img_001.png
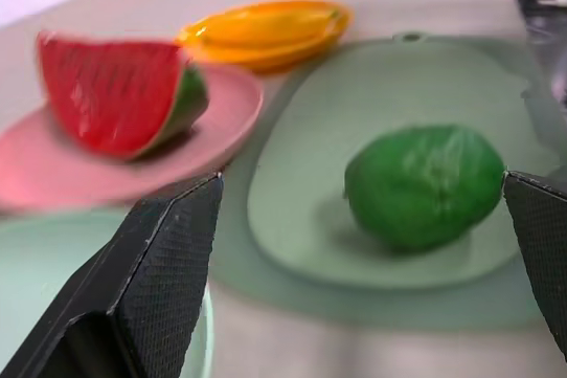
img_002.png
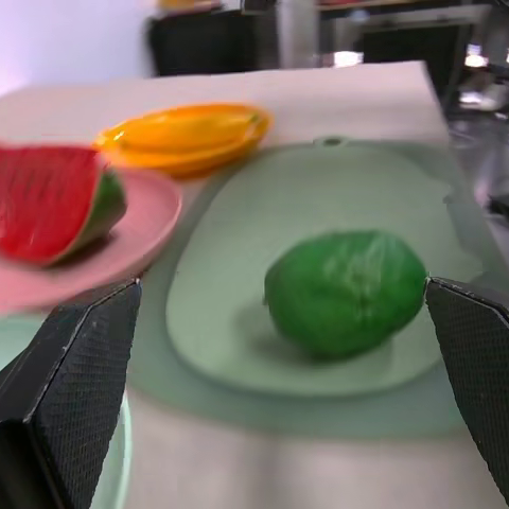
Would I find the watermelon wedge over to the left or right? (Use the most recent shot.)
left
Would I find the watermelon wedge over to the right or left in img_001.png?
left
